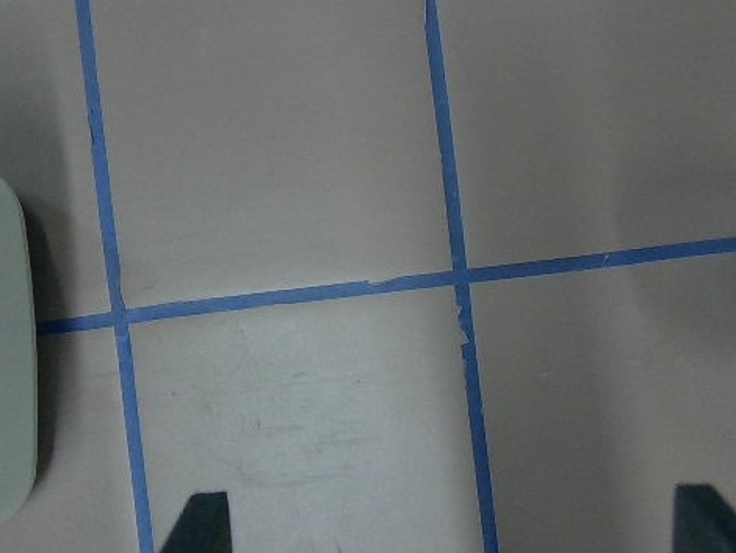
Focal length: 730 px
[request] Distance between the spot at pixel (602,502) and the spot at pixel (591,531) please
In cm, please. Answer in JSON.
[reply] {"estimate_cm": 2}
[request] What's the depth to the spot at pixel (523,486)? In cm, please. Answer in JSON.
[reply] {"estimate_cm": 51}
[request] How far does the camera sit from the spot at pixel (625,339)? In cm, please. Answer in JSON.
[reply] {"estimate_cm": 50}
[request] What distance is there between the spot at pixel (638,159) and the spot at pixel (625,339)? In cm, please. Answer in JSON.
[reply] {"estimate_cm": 12}
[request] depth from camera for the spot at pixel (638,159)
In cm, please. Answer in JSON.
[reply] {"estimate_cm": 49}
